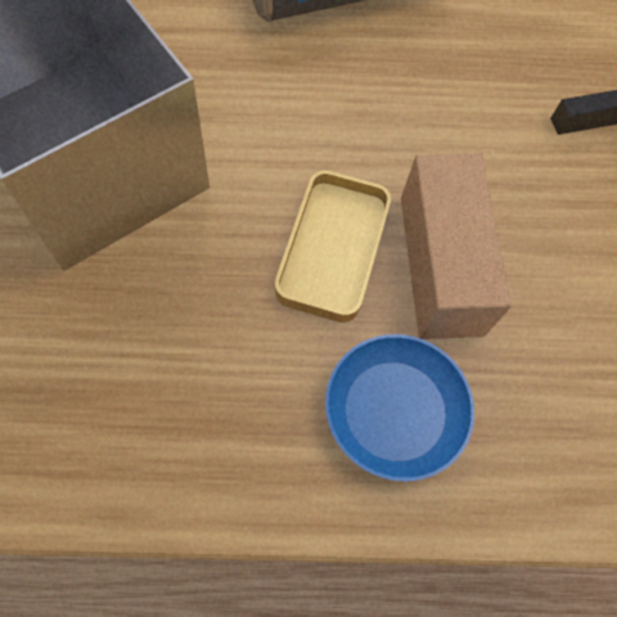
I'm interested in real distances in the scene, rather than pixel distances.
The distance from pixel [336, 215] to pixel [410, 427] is 14 cm.
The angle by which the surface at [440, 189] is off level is 0 deg.
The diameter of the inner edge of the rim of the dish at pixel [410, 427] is 7 cm.
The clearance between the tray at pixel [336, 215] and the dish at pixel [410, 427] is 2 cm.
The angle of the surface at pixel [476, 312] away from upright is 1 deg.
